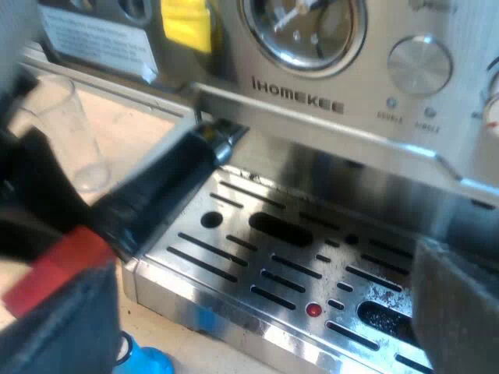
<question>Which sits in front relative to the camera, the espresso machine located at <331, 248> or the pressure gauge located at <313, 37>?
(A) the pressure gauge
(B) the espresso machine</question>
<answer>A</answer>
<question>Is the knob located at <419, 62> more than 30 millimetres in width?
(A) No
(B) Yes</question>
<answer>A</answer>
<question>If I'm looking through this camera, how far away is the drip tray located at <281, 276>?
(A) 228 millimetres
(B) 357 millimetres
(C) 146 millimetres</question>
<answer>B</answer>
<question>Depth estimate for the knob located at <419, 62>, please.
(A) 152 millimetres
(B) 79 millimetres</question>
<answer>A</answer>
